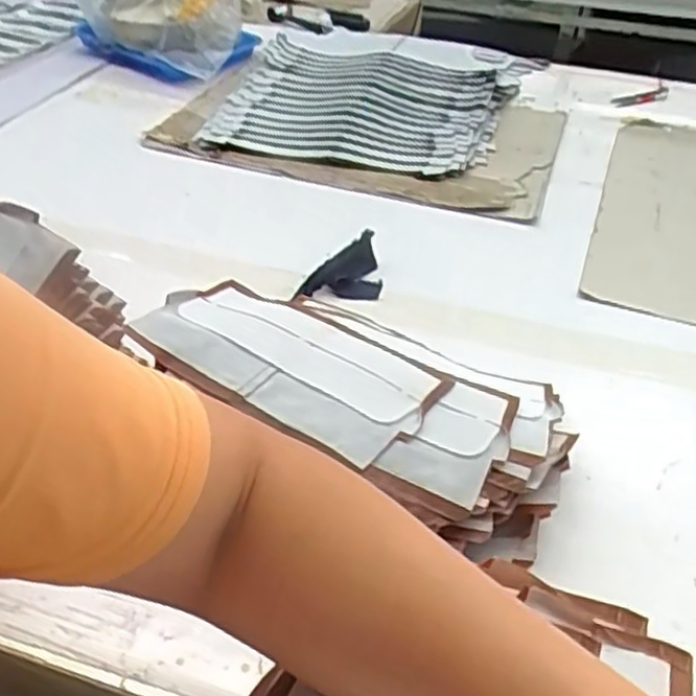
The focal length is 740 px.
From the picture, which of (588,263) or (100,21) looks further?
(100,21)

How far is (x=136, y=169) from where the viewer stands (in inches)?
39.83

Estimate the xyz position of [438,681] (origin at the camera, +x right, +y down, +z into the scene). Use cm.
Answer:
(3.2, 12.0, 26.1)

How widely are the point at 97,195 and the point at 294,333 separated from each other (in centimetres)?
59.3

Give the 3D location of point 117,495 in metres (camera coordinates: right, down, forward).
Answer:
(-0.079, 0.051, 0.250)

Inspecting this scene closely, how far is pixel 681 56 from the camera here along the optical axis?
1.97 m

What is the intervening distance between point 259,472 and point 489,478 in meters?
0.24

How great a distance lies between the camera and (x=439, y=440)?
50.2cm

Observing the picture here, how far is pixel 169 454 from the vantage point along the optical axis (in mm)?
267

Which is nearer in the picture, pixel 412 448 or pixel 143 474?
pixel 143 474

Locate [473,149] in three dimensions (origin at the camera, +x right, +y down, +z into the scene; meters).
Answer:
(0.174, -0.273, 1.024)

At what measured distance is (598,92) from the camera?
44.67 inches

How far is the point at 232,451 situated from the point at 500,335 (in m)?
0.49

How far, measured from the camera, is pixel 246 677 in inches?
17.29

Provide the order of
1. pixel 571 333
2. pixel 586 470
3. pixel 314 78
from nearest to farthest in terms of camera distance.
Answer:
pixel 586 470 → pixel 571 333 → pixel 314 78

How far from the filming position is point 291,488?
29.3cm

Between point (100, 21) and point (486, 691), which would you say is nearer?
point (486, 691)

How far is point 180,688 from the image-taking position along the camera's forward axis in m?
0.43

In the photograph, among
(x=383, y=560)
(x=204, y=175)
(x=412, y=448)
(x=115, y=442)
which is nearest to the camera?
(x=115, y=442)

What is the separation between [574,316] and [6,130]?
2.951ft

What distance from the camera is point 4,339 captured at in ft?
0.72

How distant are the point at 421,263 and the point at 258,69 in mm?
471

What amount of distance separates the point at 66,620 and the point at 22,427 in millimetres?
291
